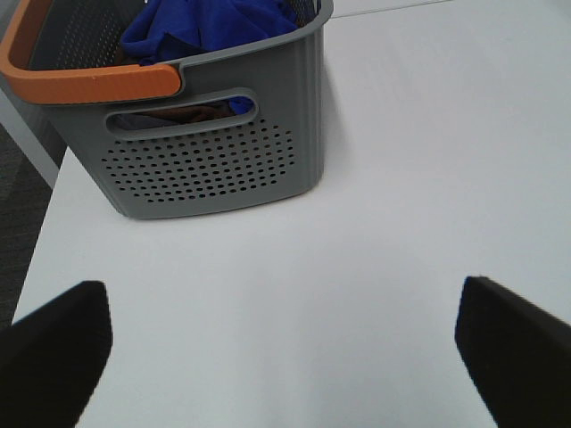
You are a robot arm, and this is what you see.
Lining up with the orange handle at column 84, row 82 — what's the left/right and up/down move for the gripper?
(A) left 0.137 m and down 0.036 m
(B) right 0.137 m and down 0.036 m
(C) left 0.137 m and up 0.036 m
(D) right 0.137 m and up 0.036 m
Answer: C
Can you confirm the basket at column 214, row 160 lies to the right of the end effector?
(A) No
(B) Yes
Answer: A
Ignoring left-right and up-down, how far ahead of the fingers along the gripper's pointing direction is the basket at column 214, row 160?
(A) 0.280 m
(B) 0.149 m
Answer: A
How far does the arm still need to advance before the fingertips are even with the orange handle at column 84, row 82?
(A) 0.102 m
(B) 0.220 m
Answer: B
